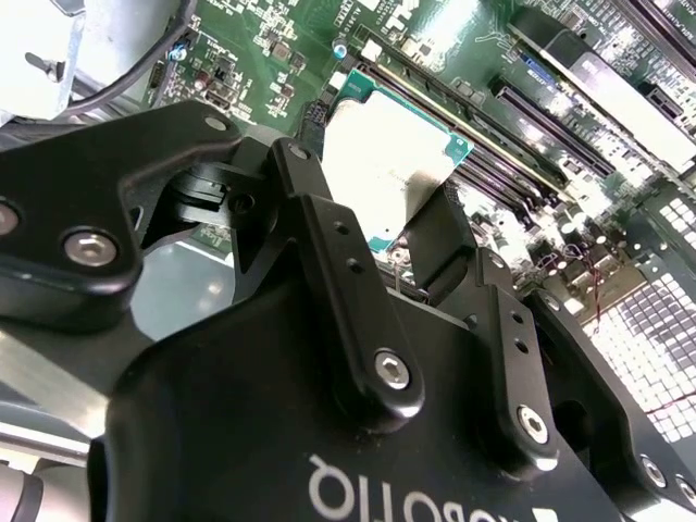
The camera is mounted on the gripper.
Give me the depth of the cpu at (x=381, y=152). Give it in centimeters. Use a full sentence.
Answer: In this image, the depth of the cpu at (x=381, y=152) is roughly 15.4 centimeters.
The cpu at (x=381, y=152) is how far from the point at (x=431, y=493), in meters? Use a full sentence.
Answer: Measured in 3D, the distance from the point at (x=431, y=493) to the cpu at (x=381, y=152) is 0.115 meters.
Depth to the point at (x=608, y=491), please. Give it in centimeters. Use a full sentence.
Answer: From the viewpoint of this photo, the point at (x=608, y=491) is 9.2 centimeters away.
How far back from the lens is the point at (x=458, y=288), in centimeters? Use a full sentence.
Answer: The estimated depth of the point at (x=458, y=288) from the camera is 12.7 centimeters.
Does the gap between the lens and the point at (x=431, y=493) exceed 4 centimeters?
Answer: Yes.
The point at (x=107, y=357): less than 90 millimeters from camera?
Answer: Yes.
